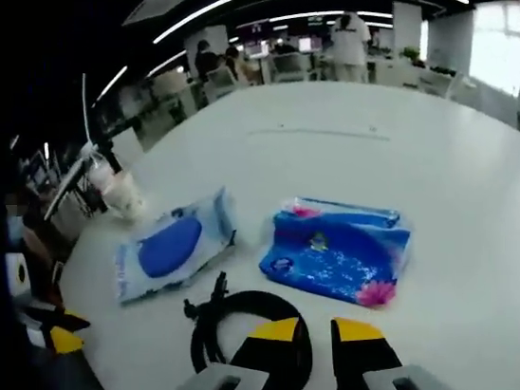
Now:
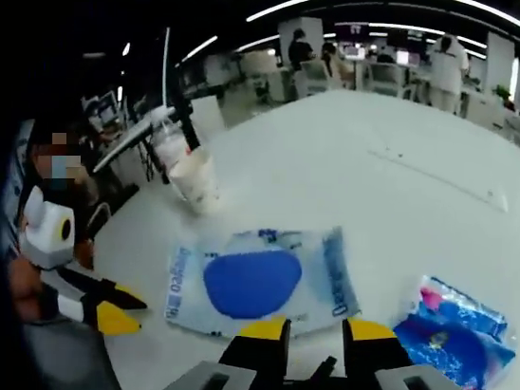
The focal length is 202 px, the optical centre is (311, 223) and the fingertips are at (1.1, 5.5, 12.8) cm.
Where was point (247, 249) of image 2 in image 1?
[163, 226]
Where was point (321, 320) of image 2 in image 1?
[214, 251]
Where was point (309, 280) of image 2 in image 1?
[206, 228]
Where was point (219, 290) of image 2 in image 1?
[149, 263]
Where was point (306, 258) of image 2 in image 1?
[203, 216]
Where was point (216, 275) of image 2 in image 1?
[146, 254]
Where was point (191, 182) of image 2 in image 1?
[118, 193]
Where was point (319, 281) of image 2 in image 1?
[212, 226]
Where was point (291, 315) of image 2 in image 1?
[195, 256]
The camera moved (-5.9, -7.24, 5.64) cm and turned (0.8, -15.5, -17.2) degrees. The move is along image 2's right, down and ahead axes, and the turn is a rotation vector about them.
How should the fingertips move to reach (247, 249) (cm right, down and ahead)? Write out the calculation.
Match in image 1: (163, 226)
Lens distortion: too large to triangulate
Depth ≈ 22.3 cm
Right of the camera ≈ -7.4 cm
Down from the camera ≈ 2.9 cm
Offset = (right, down, depth) − fingertips = (-7.4, 2.9, 22.3) − (1.1, 5.5, 12.8) = (-8.5, -2.6, 9.5) cm
Between the fingers? no
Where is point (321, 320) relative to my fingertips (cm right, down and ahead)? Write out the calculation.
Match in image 1: (214, 251)
Lens distortion: too large to triangulate
Depth ≈ 15.7 cm
Right of the camera ≈ 0.9 cm
Down from the camera ≈ 8.2 cm
Offset = (right, down, depth) − fingertips = (0.9, 8.2, 15.7) − (1.1, 5.5, 12.8) = (-0.2, 2.7, 2.9) cm
Between the fingers? no
